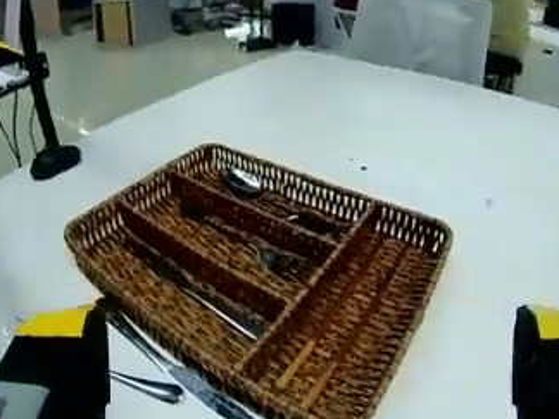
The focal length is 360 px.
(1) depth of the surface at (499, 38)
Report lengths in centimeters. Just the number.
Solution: 176.8
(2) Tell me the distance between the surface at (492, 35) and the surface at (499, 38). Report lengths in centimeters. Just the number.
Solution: 5.0
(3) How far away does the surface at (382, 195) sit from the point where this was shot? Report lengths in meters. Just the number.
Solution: 0.488
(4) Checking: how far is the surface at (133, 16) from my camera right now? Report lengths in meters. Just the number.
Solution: 4.235
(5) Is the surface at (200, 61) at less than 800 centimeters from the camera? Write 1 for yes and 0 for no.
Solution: 1
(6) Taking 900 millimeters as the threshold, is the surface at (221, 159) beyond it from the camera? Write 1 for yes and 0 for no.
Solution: 0
